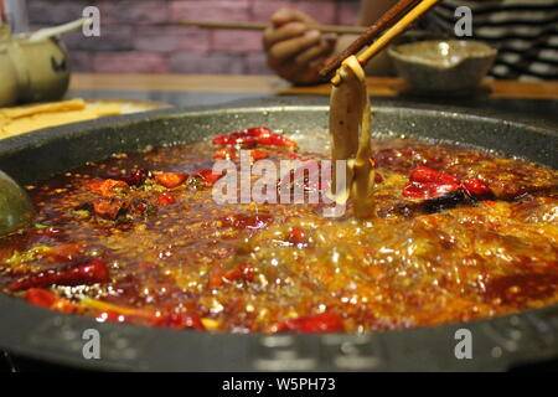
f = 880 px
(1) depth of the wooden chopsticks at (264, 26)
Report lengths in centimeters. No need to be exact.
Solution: 103 centimeters
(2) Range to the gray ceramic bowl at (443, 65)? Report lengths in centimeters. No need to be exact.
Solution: 95 centimeters
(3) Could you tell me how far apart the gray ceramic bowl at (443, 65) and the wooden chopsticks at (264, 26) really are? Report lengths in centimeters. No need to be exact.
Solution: 22 centimeters
